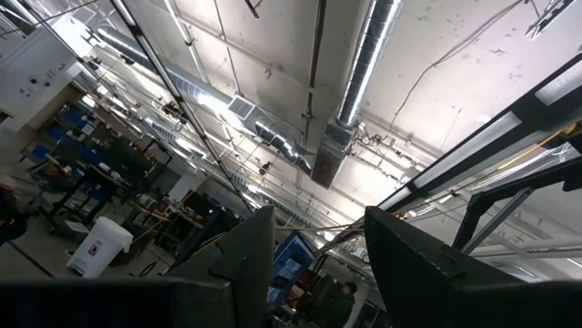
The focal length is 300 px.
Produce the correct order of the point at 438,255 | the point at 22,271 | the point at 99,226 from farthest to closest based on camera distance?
the point at 99,226 → the point at 22,271 → the point at 438,255

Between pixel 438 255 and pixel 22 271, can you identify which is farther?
pixel 22 271

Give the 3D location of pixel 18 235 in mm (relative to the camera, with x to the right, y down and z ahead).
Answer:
(-2538, 630, 2695)

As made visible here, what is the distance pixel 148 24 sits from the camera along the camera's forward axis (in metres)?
3.864

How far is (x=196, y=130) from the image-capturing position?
488.1 centimetres

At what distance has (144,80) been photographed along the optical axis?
511.3 cm

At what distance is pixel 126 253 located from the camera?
3.888m

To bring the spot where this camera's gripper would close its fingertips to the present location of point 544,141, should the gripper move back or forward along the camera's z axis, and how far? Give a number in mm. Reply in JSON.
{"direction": "forward", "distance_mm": 1186}

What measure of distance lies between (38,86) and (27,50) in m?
0.517

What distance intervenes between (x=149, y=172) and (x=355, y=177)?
323.1 centimetres

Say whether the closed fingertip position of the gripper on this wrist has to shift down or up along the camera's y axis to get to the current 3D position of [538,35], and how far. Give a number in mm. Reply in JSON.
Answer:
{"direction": "up", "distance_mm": 756}

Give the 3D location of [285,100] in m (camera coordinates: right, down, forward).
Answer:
(-0.104, -0.820, 3.650)

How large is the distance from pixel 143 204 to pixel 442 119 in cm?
443.8

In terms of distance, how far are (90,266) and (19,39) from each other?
3.374 m

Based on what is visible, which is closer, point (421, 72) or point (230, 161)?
point (421, 72)

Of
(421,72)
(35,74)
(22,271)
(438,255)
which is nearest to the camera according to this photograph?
(438,255)

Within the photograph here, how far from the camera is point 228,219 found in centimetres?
148.0

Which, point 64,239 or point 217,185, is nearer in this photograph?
point 64,239

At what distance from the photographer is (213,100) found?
4122 millimetres

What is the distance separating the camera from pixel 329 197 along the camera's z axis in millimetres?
5150

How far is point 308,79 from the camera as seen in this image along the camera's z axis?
9.968 ft

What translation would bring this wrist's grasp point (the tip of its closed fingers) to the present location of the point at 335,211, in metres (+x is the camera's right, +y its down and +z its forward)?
(0.743, 0.788, 5.234)

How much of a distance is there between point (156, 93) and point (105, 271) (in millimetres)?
3048

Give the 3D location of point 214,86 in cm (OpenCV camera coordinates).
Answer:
(-118.1, -120.5, 438.3)

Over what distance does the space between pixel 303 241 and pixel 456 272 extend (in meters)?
1.314

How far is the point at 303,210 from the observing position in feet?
18.197

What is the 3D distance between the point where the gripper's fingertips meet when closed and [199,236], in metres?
1.418
